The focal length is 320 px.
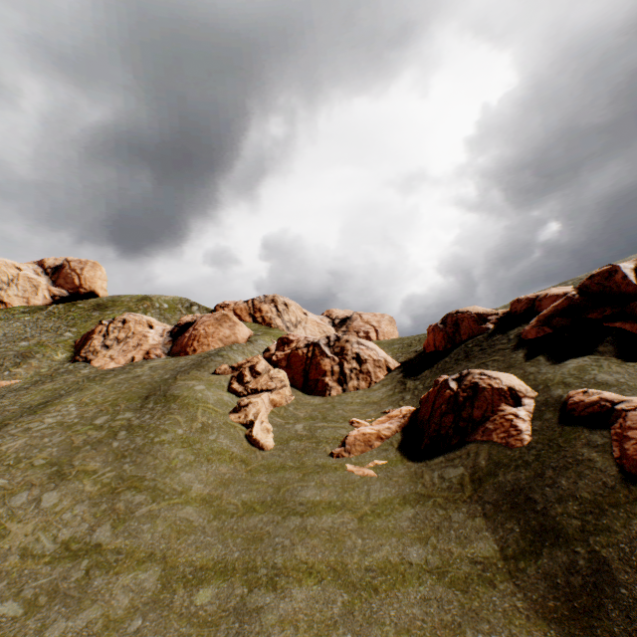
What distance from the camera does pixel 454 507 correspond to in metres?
11.2

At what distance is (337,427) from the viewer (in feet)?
68.2

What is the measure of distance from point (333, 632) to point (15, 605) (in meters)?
10.1

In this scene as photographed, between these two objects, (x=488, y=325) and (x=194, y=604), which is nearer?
(x=194, y=604)

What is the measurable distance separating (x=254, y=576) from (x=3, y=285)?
7723 centimetres

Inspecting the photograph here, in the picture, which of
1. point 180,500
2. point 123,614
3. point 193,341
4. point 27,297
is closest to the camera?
point 123,614

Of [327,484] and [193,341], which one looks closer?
[327,484]

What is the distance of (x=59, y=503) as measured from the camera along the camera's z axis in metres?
14.0

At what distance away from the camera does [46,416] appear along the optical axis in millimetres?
21922

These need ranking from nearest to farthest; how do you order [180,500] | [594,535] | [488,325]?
1. [594,535]
2. [180,500]
3. [488,325]

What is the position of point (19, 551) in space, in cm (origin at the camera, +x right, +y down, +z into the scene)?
(-1110, 866, 1182)

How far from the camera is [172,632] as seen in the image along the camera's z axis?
28.2 ft

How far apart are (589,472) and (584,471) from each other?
131 millimetres

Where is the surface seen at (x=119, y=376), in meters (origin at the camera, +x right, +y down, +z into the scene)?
(-18.44, 5.41, 29.58)

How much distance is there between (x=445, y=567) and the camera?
9102 mm

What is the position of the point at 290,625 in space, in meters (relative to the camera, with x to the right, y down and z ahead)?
(-0.73, 7.91, 8.20)

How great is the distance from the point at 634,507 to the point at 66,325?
6477cm

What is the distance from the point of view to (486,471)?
39.1ft

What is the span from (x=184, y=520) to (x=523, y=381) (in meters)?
16.5

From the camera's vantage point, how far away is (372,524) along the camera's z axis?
11492 mm

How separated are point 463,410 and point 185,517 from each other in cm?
1315

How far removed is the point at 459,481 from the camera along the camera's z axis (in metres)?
12.2

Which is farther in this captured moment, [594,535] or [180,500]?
[180,500]
